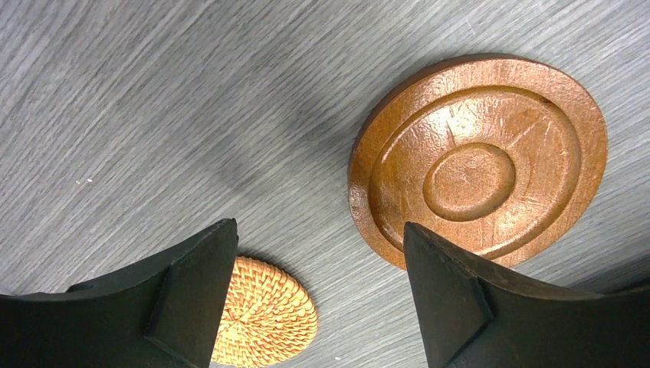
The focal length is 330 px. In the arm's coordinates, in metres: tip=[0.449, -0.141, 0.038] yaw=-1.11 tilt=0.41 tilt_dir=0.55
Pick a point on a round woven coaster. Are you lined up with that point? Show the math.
Round woven coaster: pixel (269, 317)
Going straight down, the gripper lands at: (321, 205)
Error right in the picture ≈ -0.032 m
Error up in the picture ≈ -0.077 m
Picture right, in the arm's axes = (cos(yaw), sin(yaw)) = (cos(-1.11), sin(-1.11)) = (0.445, -0.896)
Picture up, in the arm's axes = (-sin(yaw), cos(yaw)) = (0.896, 0.445)
Move = error right × picture right + error up × picture up = -0.032 × (0.445, -0.896) + (-0.077) × (0.896, 0.445) = (-0.083, -0.006) m
Goal = tip + move = (0.449, -0.141) + (-0.083, -0.006) = (0.366, -0.147) m
Length of the move = √((-0.083)² + (-0.006)²) = 0.083 m
Lined up (within 0.02 m)? 0.083 ≥ 0.02, so no
